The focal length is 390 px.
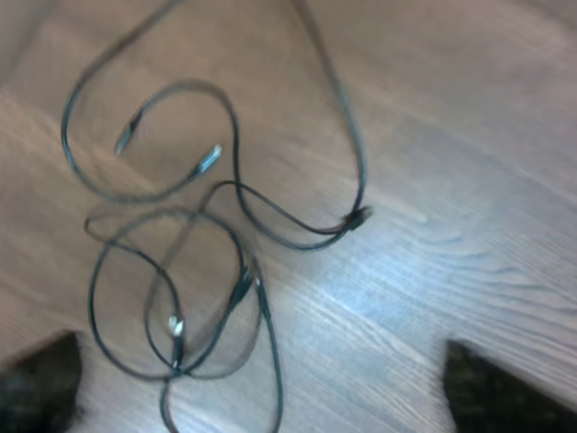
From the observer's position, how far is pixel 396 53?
0.424 metres

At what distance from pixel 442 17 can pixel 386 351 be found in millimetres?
359

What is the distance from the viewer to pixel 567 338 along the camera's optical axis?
1.320 ft

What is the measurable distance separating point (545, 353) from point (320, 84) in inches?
14.03

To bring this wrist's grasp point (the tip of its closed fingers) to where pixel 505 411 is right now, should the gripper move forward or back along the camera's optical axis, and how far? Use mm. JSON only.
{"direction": "back", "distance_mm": 25}

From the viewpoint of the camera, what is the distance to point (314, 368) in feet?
1.296

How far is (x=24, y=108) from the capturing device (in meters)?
0.413

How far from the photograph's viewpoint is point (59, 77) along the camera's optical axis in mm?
416

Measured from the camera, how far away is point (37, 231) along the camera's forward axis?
40.2 centimetres

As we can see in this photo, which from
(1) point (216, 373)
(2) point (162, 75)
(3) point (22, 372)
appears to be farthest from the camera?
(2) point (162, 75)

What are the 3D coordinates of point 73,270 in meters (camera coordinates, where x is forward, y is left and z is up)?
(0.399, 0.226, -0.057)

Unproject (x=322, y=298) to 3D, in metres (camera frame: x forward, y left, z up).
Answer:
(0.401, -0.034, -0.084)

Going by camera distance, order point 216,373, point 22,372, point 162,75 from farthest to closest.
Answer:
point 162,75, point 216,373, point 22,372

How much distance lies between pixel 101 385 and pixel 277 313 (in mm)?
196

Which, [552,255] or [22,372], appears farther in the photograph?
[552,255]

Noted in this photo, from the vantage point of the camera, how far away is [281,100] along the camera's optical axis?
41.8 centimetres

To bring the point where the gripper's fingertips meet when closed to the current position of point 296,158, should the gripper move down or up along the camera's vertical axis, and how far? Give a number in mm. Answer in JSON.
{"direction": "up", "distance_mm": 95}

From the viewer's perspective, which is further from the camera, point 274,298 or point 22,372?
point 274,298

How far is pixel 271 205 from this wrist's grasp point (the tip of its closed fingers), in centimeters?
31.7

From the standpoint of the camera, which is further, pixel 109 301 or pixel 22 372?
pixel 109 301

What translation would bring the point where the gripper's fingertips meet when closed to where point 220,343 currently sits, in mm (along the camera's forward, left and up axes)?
(301, 64, -96)

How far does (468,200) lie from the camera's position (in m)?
0.412

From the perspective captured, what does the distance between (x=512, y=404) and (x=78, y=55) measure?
49.0 centimetres

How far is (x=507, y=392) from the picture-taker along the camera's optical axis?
70 mm

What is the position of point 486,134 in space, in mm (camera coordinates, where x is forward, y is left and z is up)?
(418, -207, 86)

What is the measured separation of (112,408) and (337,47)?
1.464ft

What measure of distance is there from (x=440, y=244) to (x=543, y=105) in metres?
0.185
